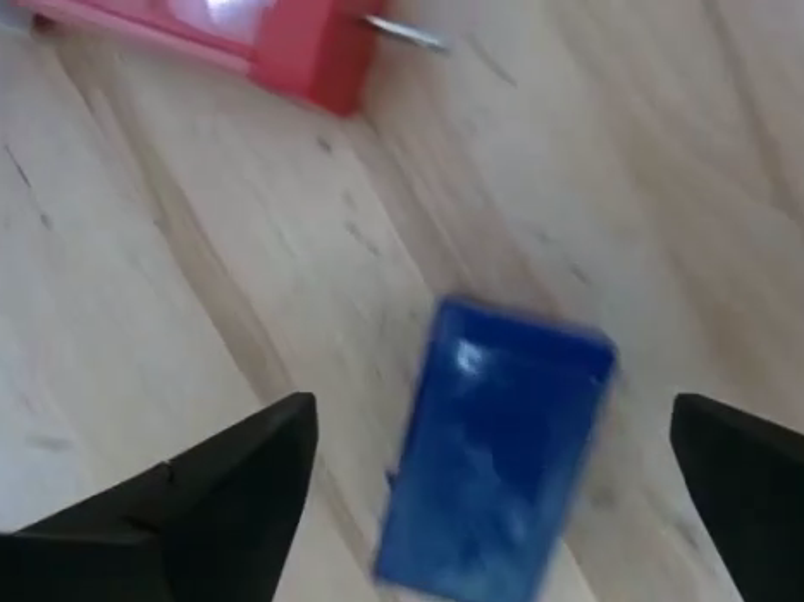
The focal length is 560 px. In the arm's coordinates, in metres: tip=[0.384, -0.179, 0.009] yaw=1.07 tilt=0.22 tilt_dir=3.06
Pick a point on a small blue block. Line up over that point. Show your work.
Small blue block: at (493, 456)
Spot straight below the gripper: (493, 411)
Gap right in the image: about 0.001 m
Gap up in the image: about -0.010 m
Image right, in the arm's axes = (cos(yaw), sin(yaw)) = (cos(1.07), sin(1.07)) = (0.480, 0.877)
Image up, in the arm's axes = (-sin(yaw), cos(yaw)) = (-0.877, 0.480)
Move = gap right * image right + gap up * image up = 0.001 * (0.480, 0.877) + (-0.010) * (-0.877, 0.480) = (0.009, -0.004) m
New position = tip + move = (0.384, -0.179) + (0.009, -0.004) = (0.393, -0.183) m
Length of the move = sqrt(0.009^2 + (-0.004)^2) = 0.010 m
Already lined up (within 0.02 m)? 0.010 < 0.02, so yes
